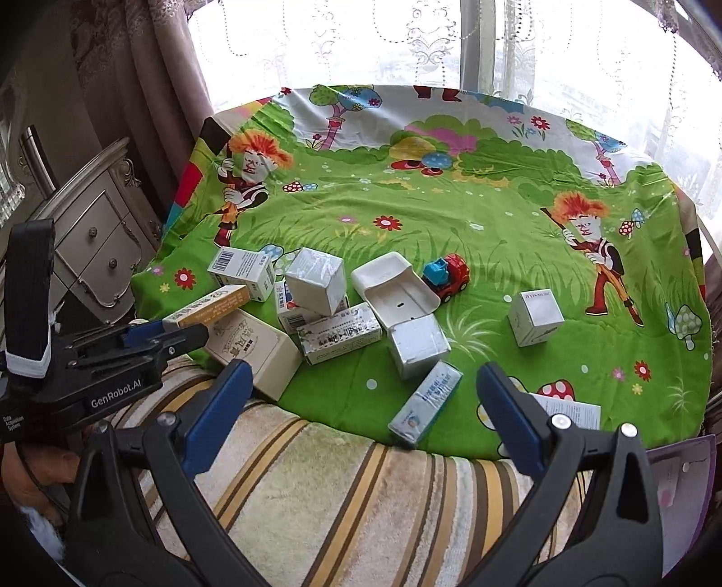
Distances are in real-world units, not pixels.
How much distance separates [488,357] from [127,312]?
817 mm

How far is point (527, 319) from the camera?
228 millimetres

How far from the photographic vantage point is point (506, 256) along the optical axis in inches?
12.70

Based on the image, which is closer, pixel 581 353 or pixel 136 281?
pixel 581 353

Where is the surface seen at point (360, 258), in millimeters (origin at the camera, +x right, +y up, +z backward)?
(-5, 28, -343)

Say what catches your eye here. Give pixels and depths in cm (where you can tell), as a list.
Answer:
- big cream box [253, 350]: 21.1 cm
- striped towel [361, 496]: 12.9 cm
- purple bin [686, 473]
- bright green cartoon cloth [451, 203]: 40.8 cm
- teal box [427, 401]: 19.4 cm
- white cube box [315, 284]: 21.2 cm

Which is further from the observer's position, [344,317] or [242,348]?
[344,317]

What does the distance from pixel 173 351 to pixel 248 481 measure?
9.5 cm

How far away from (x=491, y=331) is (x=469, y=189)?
0.273 meters

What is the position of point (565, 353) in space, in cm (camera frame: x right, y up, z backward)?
(21.4, -7.7, -23.3)

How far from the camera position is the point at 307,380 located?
9.65 inches

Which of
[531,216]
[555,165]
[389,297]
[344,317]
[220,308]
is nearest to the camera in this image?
[220,308]

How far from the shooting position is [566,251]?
0.326 meters

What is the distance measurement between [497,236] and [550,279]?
95 mm

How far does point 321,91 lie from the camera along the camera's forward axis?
537 mm

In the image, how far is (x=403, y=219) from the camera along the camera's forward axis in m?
0.386

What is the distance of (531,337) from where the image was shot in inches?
9.12

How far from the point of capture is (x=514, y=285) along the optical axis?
0.968ft
